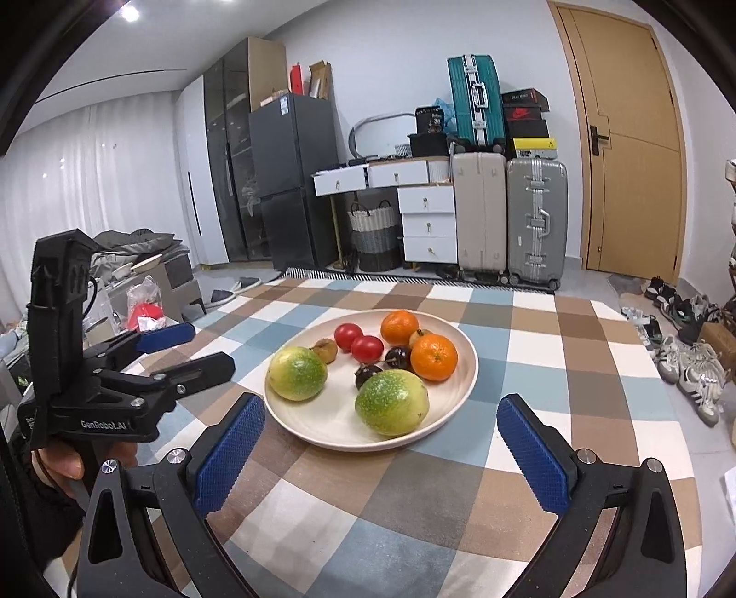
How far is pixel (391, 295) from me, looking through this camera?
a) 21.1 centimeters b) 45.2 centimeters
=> b)
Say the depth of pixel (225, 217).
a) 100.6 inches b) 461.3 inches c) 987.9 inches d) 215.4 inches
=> a)
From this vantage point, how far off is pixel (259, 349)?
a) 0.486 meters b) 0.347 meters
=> b)
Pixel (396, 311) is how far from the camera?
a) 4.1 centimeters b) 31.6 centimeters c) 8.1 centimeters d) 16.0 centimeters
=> b)
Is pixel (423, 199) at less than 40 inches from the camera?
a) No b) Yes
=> a)
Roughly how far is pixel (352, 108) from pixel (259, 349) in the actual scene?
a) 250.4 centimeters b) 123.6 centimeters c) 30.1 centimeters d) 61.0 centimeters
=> a)
